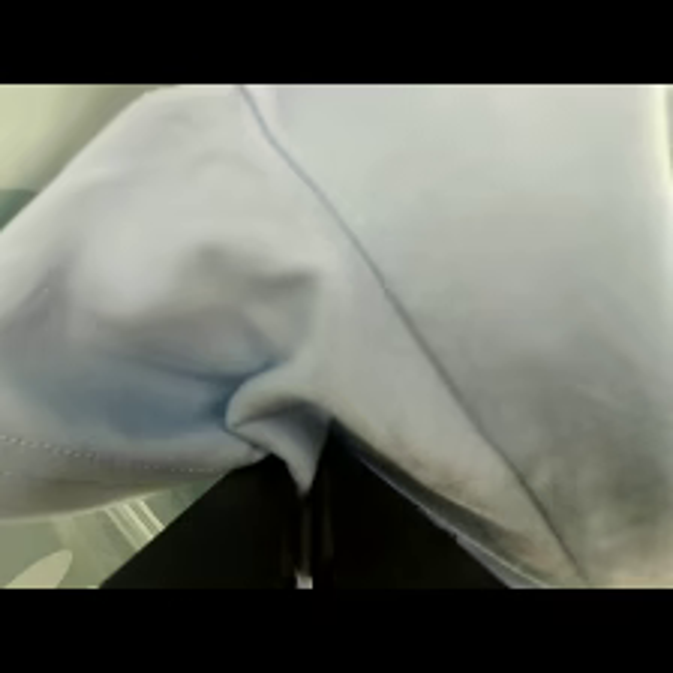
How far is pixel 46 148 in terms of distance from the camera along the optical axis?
0.121 m

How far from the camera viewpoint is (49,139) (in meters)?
0.121

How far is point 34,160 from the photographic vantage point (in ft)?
0.399
